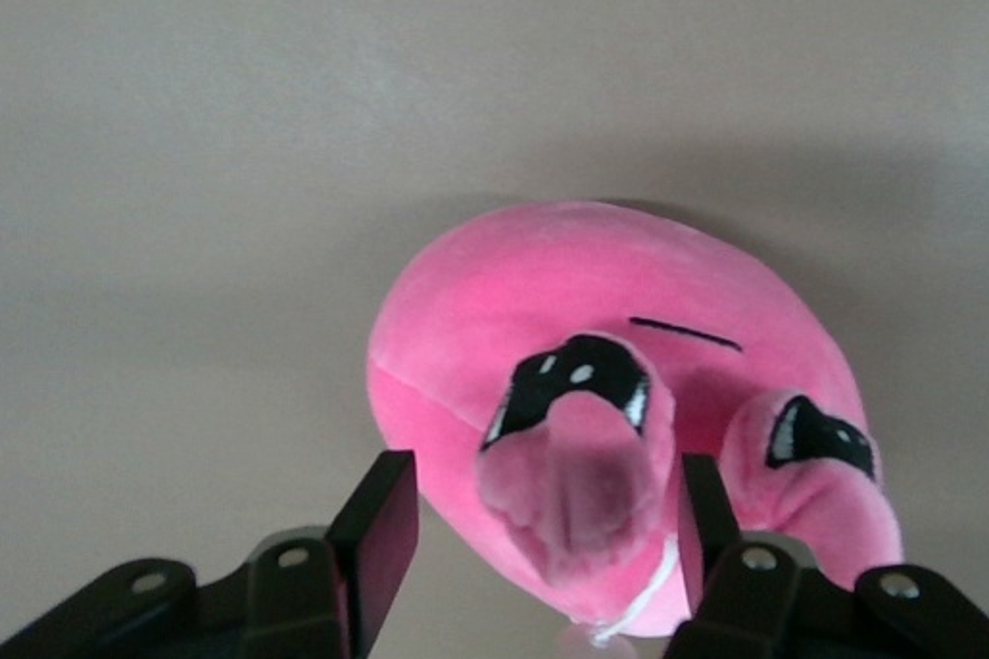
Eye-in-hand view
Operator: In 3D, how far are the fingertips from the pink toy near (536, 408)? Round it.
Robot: 1 in
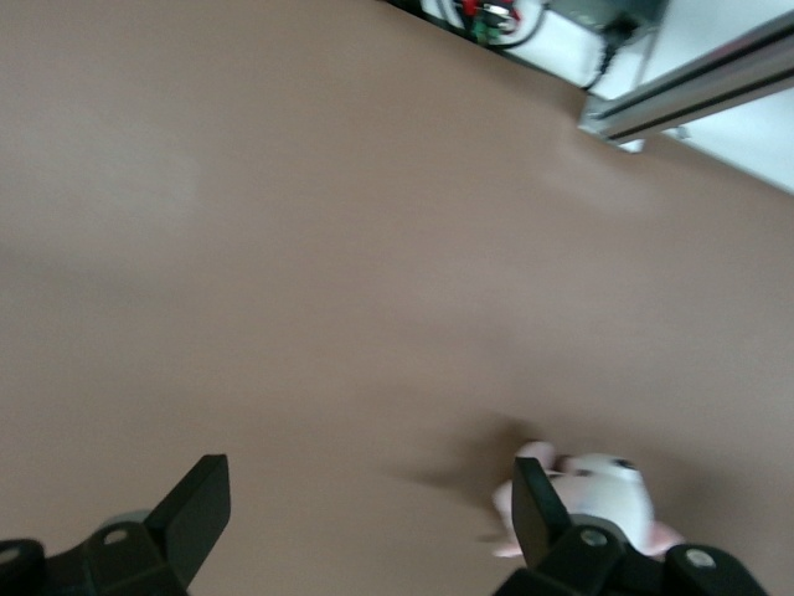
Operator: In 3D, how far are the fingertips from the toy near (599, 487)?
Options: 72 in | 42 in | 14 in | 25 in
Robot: 14 in
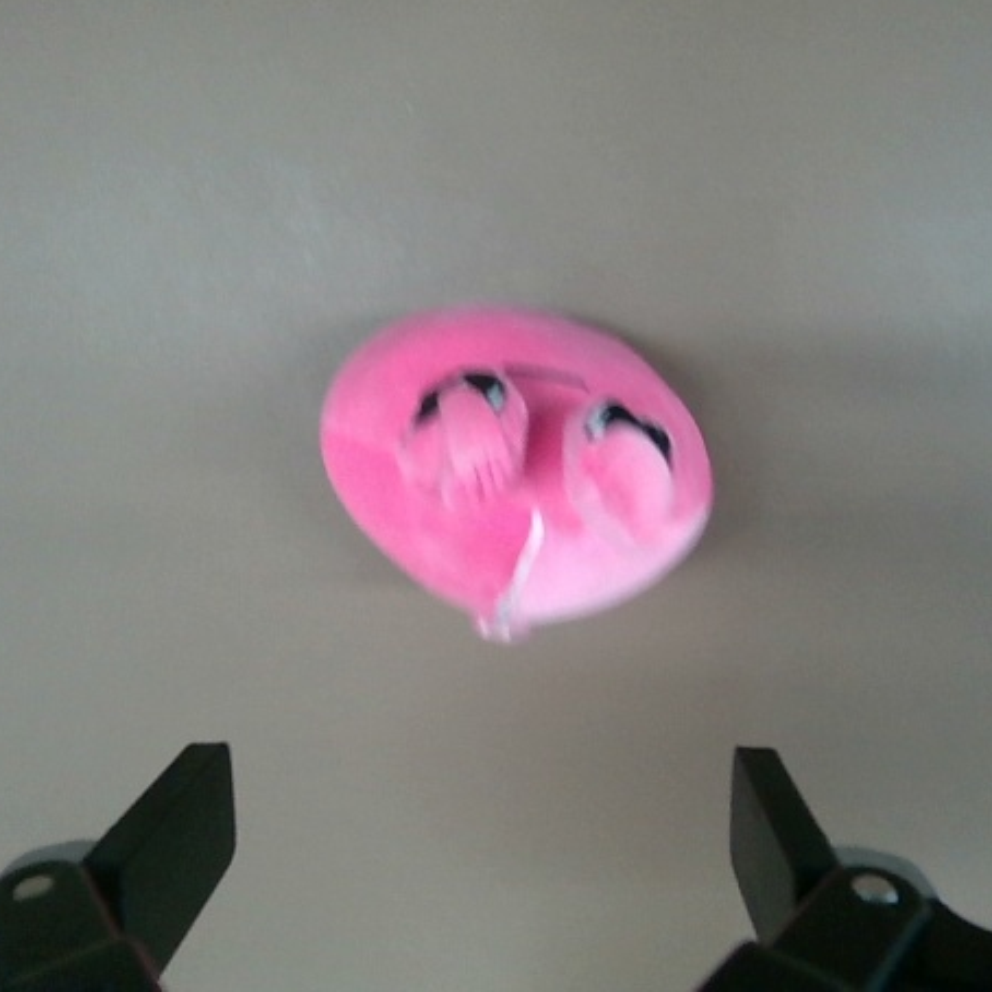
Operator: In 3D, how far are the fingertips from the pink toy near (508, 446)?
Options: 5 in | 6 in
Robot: 6 in
